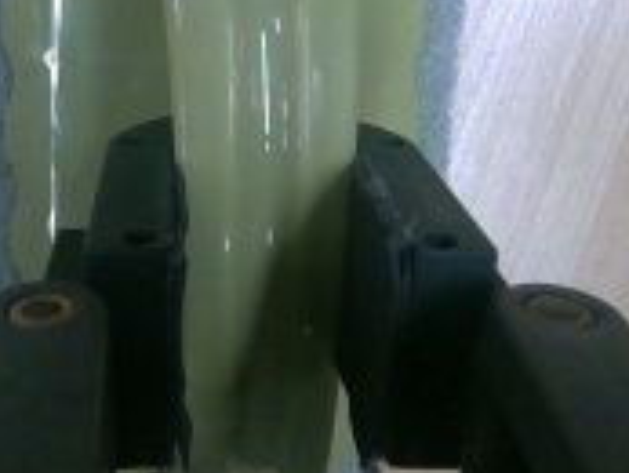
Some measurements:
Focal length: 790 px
Between pixel <176, 449> and pixel <627, 274>, which is at greater depth?
pixel <627, 274>
Between pixel <49, 38> and pixel <561, 391>, which is at greater depth?
pixel <49, 38>
Between pixel <518, 78> and pixel <299, 311>, which is at greater depth?
pixel <518, 78>
Check whether the distance from the camera to pixel <383, 372> is below 10 cm. Return a boolean.
true
I'm wondering how far pixel <518, 78> is from pixel <49, 38>. Give it in cm.
9.5
